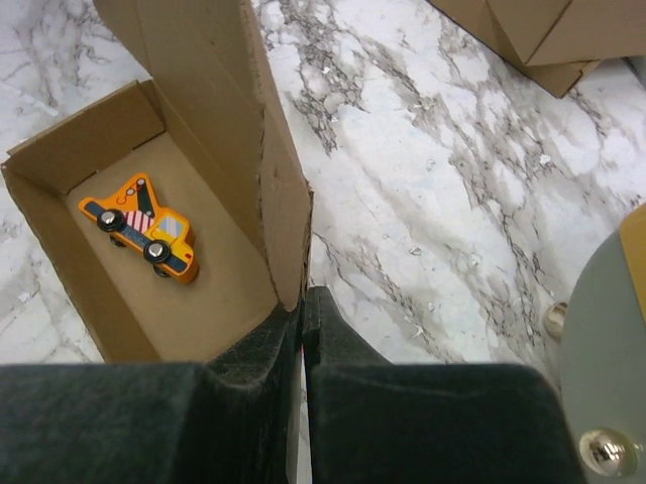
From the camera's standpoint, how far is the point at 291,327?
102 mm

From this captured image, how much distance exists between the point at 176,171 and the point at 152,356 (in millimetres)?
132

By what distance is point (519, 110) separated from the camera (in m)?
0.357

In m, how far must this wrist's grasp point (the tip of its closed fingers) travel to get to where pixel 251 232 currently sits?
0.129

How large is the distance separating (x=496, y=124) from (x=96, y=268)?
33.4 cm

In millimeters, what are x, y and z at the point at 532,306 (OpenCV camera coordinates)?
(149, 45, 284)

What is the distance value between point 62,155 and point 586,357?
0.342 metres

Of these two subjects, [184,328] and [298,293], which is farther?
[184,328]

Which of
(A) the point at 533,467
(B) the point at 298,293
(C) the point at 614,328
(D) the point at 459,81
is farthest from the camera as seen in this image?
(D) the point at 459,81

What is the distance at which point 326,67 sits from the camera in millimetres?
356

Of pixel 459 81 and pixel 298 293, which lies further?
pixel 459 81

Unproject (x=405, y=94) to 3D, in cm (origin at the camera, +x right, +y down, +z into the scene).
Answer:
(7.1, -13.3, 35.2)

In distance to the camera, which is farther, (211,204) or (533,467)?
(211,204)

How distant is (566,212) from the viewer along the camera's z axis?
0.319 metres

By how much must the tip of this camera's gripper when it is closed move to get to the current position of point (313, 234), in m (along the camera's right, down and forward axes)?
(-0.002, -0.025, 0.141)

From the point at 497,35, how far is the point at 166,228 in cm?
34.4

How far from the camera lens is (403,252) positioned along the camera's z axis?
11.46 inches

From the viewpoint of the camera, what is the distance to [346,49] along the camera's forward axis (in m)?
0.367

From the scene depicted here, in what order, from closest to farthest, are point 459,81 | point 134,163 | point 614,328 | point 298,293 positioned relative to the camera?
1. point 298,293
2. point 614,328
3. point 134,163
4. point 459,81

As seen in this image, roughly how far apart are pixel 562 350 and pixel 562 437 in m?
0.250

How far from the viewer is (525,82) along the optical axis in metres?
0.373

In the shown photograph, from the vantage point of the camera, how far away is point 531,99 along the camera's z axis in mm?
364

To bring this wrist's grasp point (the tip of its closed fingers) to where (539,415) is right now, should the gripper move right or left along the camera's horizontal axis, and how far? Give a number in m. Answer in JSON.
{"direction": "right", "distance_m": 0.024}

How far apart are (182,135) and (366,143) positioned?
0.144 m

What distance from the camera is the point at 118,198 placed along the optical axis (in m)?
0.264

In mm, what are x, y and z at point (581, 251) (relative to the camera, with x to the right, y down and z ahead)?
(200, 6, 306)

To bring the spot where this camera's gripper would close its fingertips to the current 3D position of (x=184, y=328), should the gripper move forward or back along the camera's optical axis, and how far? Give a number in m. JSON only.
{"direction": "forward", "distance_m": 0.103}
